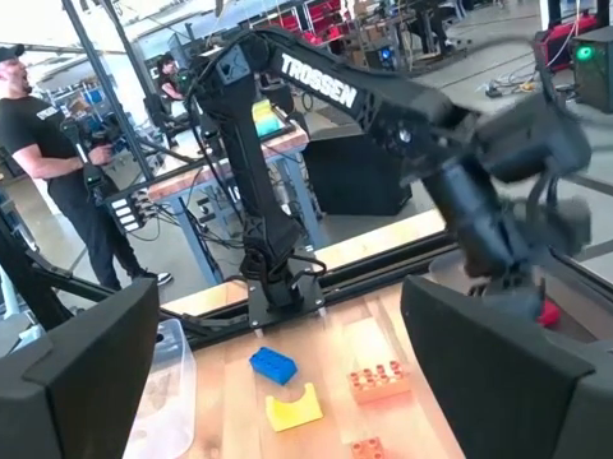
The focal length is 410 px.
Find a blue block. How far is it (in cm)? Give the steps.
Location: (270, 362)
Edge pixels: (253, 354), (293, 375)
Span in the image = √((293 - 253)² + (375 - 354)²) = 45 px
True span ≈ 6.4 cm
Distance from the camera = focal length · true span / span in the image = 410 · 6.4 / 45 = 58.3 cm
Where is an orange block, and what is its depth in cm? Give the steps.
Location: (374, 384)
Edge pixels: (350, 390), (403, 375)
Span in the image = √((403 - 350)² + (390 - 375)²) = 55 px
True span ≈ 6.3 cm
Distance from the camera = focal length · true span / span in the image = 410 · 6.3 / 55 = 47.0 cm
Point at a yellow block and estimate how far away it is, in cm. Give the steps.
Location: (290, 415)
Edge pixels: (267, 415), (317, 399)
Span in the image = √((317 - 267)² + (415 - 399)²) = 52 px
True span ≈ 6.5 cm
Distance from the camera = focal length · true span / span in the image = 410 · 6.5 / 52 = 51.2 cm
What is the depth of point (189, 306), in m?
0.805
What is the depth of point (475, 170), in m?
0.392
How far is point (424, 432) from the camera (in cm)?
42.3
